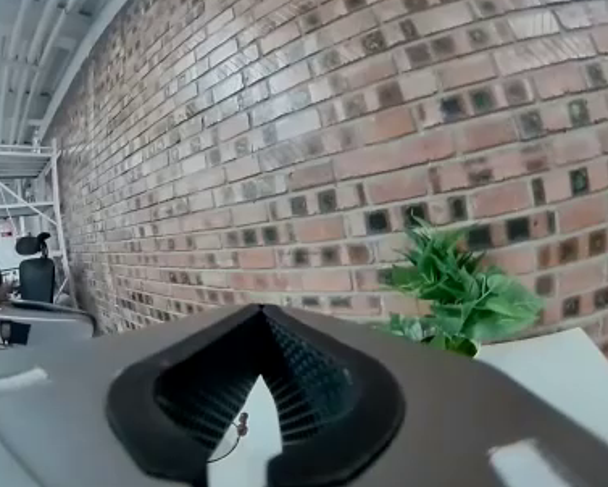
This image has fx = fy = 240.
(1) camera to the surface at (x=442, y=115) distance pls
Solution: Estimated at 39.5 centimeters.
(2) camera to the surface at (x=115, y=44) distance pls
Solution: Estimated at 76.1 centimeters.
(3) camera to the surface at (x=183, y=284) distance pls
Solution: Estimated at 81.3 centimeters.
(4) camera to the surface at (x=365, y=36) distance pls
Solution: Estimated at 39.9 centimeters.
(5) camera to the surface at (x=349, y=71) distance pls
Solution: Estimated at 43.6 centimeters.
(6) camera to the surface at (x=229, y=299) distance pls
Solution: Estimated at 72.5 centimeters.
